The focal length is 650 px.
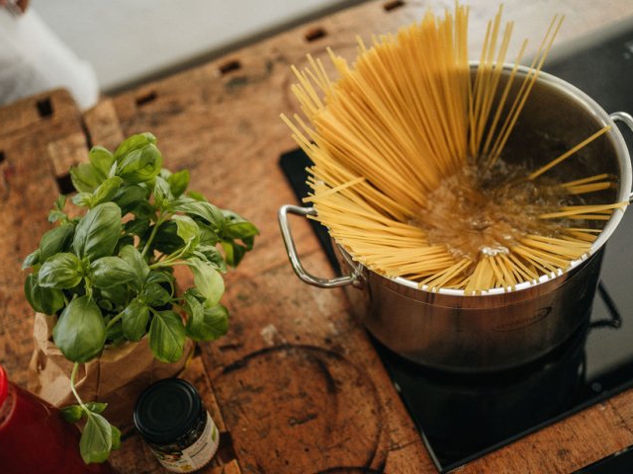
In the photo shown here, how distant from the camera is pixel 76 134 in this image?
3.25ft

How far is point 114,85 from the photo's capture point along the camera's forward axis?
1.78 metres

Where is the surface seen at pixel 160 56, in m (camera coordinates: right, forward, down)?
(-0.42, 1.77, -0.49)

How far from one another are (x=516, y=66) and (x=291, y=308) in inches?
15.0

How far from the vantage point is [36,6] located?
187 centimetres

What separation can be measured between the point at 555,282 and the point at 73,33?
1.66 m

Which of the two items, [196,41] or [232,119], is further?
[196,41]

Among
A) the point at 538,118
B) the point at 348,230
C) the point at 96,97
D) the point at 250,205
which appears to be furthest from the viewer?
the point at 96,97

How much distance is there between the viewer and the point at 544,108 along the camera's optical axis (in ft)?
2.36

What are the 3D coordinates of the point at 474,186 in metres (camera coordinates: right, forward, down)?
(0.19, 0.78, -0.06)

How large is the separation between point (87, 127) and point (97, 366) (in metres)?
0.49

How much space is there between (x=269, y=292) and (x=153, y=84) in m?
0.45

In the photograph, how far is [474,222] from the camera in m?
0.74

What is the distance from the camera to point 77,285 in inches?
23.2

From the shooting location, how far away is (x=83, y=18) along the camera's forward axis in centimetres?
184

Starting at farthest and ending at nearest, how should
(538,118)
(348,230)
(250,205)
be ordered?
(250,205) → (538,118) → (348,230)

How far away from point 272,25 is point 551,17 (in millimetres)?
889

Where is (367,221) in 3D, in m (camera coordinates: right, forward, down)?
(0.05, 0.66, -0.02)

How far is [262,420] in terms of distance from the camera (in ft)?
2.36

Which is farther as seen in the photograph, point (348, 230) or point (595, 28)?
point (595, 28)

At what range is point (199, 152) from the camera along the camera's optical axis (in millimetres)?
966

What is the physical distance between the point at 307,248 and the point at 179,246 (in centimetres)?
26
